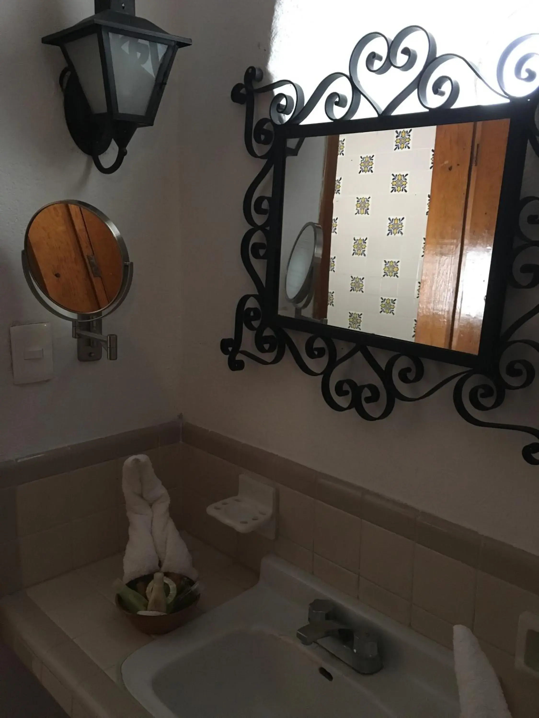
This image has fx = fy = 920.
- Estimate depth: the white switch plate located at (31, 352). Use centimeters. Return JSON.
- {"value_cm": 169.7}
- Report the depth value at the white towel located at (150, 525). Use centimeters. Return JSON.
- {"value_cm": 174.9}
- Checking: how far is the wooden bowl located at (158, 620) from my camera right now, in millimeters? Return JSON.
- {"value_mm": 1607}
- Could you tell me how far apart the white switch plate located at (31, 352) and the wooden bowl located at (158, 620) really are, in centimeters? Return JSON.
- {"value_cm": 53.7}
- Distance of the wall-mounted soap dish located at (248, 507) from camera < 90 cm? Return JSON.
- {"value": false}
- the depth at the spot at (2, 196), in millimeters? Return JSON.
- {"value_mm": 1636}
